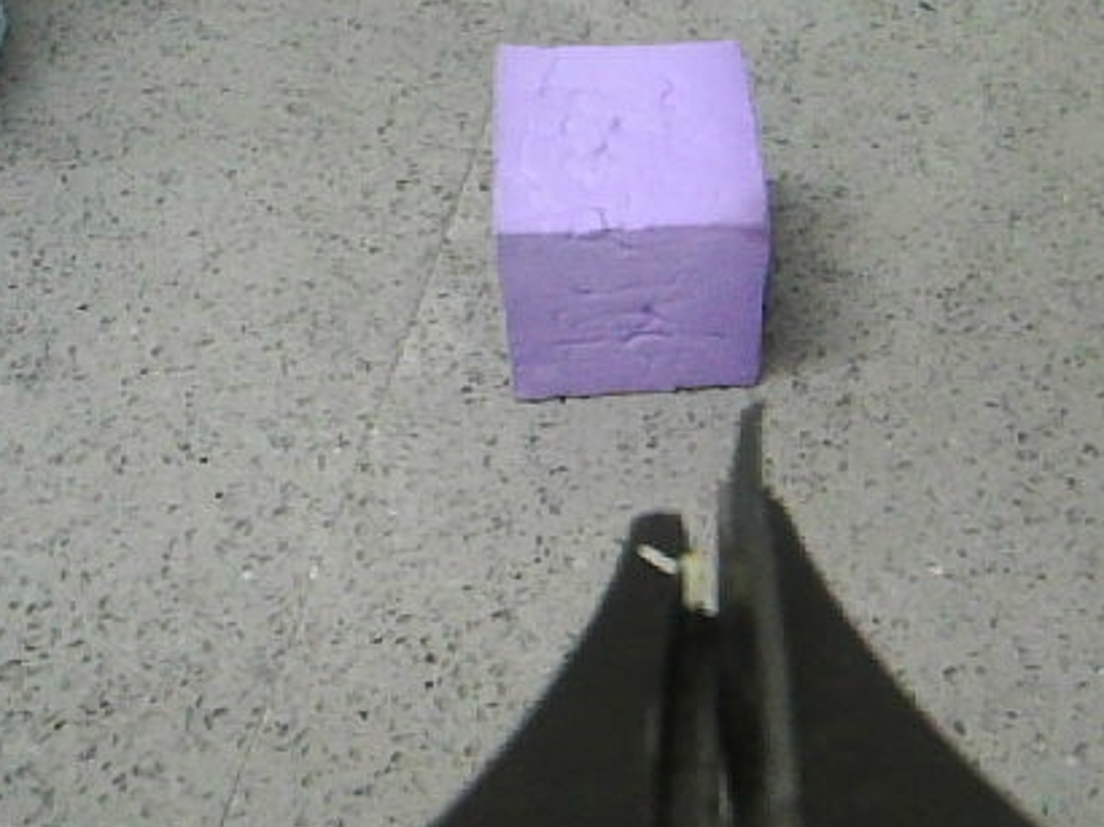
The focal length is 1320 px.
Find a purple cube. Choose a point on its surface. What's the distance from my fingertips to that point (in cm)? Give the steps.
Where the fingertips would meet: pixel (722, 610), depth ≈ 11.7 cm
Purple cube: pixel (628, 162), depth ≈ 28.6 cm
Ahead = object depth - fingertip depth = 28.6 - 11.7 = 16.9 cm
Right of the fingertips ≈ -1.6 cm
Down from the fingertips ≈ -5.0 cm
Straight-line distance = sqrt(ahead^2 + right^2 + down^2) = sqrt(16.9^2 + (-1.6)^2 + (-5.0)^2) = 17.7 cm
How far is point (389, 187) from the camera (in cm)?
36.2
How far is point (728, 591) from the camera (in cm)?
9.8
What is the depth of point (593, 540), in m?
0.29
